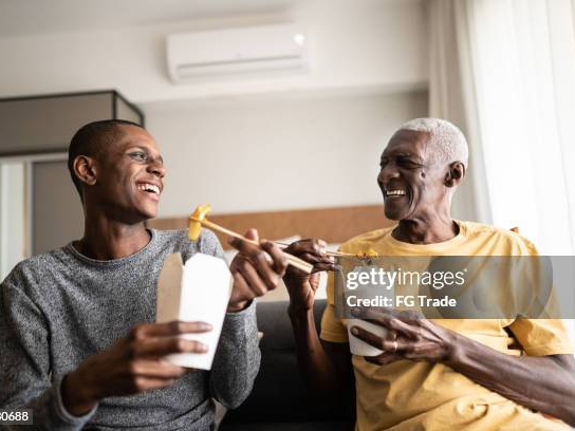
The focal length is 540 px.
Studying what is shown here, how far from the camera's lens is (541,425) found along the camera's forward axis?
3.76 feet

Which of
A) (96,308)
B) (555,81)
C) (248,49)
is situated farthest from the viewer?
(248,49)

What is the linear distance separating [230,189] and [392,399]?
3.13m

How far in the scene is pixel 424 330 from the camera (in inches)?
44.9

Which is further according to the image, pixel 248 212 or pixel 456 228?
pixel 248 212

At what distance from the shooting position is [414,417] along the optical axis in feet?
3.84

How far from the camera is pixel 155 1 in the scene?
3812mm

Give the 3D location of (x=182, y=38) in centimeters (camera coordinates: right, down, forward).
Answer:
(-78, -132, 397)

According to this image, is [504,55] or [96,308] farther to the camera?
[504,55]

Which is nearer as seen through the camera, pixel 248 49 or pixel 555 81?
pixel 555 81

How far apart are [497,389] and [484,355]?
9 centimetres

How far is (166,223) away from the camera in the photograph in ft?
13.6

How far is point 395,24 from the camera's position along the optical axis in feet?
13.2

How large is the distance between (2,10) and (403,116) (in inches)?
121

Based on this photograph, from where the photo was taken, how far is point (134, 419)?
46.3 inches

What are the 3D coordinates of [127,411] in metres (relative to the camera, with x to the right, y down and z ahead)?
(-0.36, 0.43, 1.18)

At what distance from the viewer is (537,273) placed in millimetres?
1305

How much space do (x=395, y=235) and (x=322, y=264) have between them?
333mm

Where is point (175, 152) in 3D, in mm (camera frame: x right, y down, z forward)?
(-897, -506, 4290)

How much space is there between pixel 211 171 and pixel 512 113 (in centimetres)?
236

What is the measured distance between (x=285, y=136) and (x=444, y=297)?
3026 mm

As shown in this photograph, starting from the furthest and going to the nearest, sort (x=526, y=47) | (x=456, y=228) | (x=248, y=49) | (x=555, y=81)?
(x=248, y=49) → (x=526, y=47) → (x=555, y=81) → (x=456, y=228)

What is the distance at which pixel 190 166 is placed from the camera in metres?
4.27
